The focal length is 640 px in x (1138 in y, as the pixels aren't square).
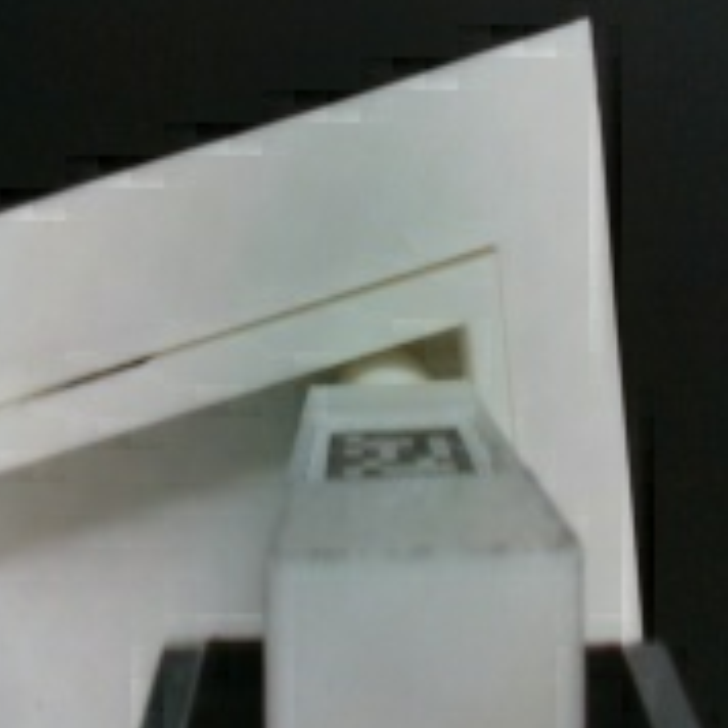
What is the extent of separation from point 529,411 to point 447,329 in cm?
1.8

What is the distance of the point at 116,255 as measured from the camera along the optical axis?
128 millimetres

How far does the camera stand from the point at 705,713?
157 mm

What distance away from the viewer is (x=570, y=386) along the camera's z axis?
12.5 centimetres

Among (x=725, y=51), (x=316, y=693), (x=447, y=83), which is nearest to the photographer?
(x=316, y=693)

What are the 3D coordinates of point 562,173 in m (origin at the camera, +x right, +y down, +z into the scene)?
(0.038, -0.020, 0.123)

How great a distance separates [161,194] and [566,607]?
0.308ft

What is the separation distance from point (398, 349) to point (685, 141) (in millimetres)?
73

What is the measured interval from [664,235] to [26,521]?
0.16 metres

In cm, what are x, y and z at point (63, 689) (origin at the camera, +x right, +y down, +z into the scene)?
(-7.5, 4.6, 16.3)

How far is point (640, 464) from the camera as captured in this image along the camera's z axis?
15.3 cm

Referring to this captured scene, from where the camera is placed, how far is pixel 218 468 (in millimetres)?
157

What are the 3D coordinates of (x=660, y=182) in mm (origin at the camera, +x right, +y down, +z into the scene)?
(68, -23, 148)

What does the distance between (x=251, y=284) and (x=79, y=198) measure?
0.04m

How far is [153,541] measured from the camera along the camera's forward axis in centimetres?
15.9

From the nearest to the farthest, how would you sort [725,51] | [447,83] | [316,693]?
[316,693] < [447,83] < [725,51]

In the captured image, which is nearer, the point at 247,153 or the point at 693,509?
the point at 247,153

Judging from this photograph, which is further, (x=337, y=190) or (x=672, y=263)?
(x=672, y=263)

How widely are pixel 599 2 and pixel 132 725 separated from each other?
148mm

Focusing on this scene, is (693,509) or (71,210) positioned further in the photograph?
(693,509)

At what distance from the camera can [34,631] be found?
0.16 metres

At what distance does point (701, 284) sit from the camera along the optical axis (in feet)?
0.49

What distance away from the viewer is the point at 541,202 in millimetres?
123
